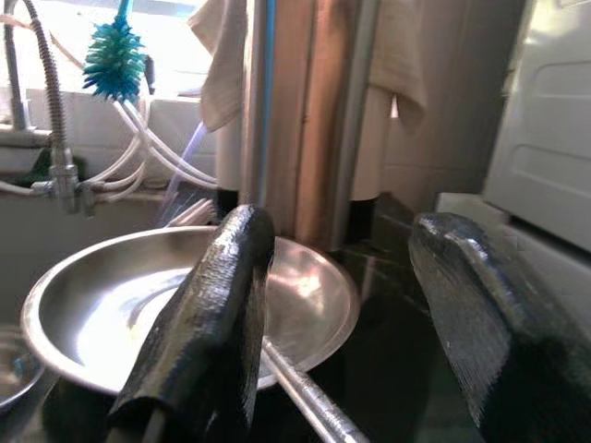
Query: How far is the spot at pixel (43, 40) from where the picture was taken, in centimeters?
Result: ~36.4 cm
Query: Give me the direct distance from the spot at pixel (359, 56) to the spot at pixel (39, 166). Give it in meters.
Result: ~0.478 m
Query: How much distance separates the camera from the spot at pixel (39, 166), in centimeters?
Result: ~51.7 cm
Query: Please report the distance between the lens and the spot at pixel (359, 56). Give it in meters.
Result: ~0.289 m
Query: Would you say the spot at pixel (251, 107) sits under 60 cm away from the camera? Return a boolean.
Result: True
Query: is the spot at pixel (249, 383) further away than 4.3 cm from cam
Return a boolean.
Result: True
